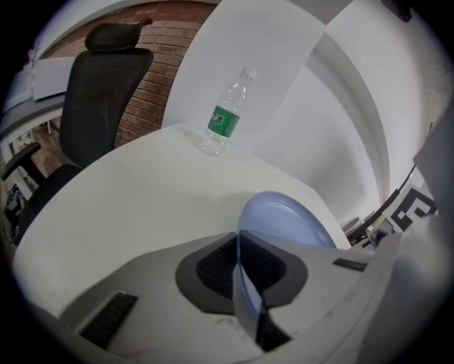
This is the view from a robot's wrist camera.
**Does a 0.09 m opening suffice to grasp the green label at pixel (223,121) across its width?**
yes

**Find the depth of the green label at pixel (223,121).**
22.4 cm

